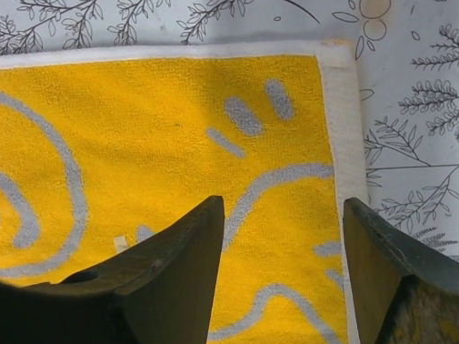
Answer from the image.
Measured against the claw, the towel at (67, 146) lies left.
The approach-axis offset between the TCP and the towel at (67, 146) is 2 inches.
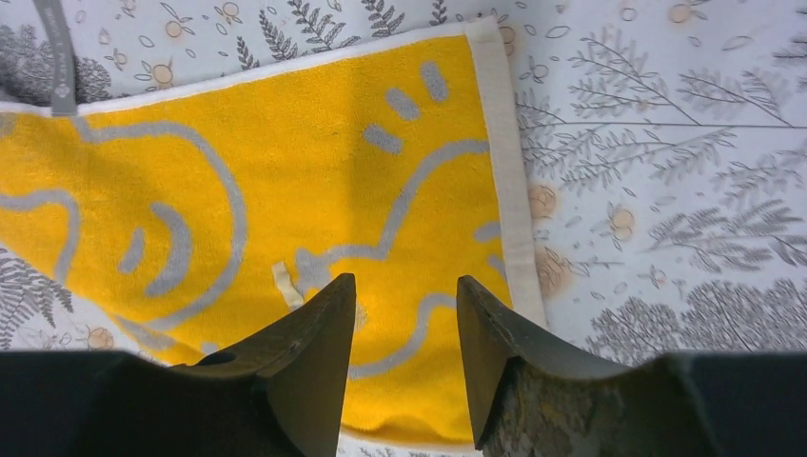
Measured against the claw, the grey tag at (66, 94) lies left.
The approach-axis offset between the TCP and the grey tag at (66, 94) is 5 inches.
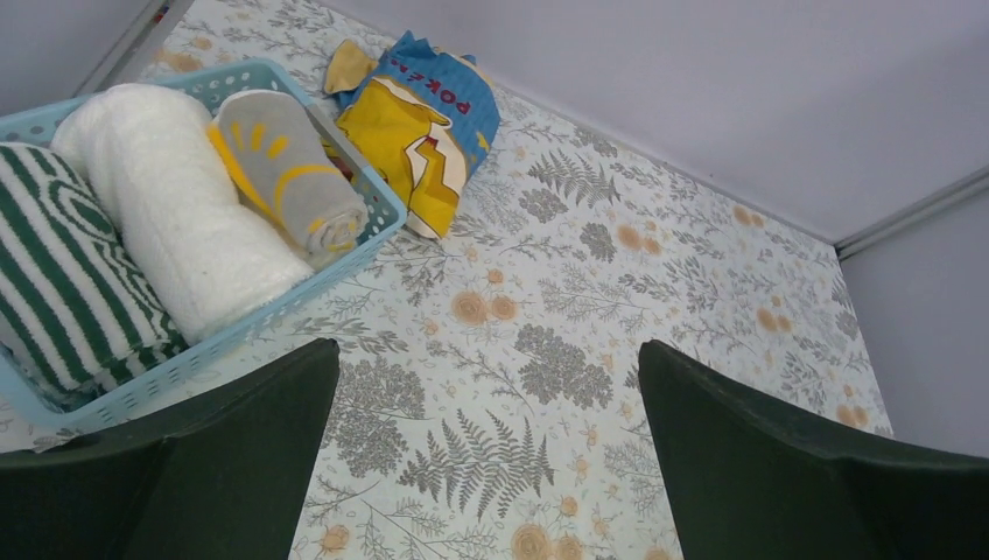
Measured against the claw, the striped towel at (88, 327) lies left.
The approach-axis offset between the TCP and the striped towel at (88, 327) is 4 inches.
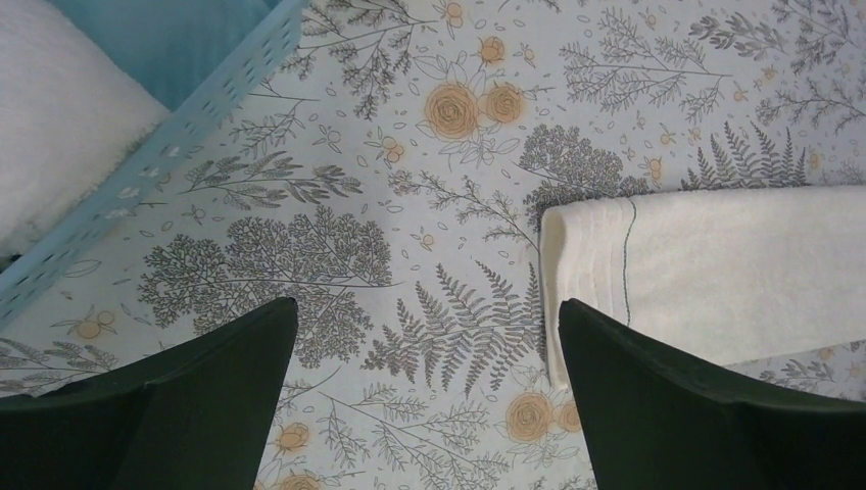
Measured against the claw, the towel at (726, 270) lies right.
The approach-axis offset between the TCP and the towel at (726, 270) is 6 inches.
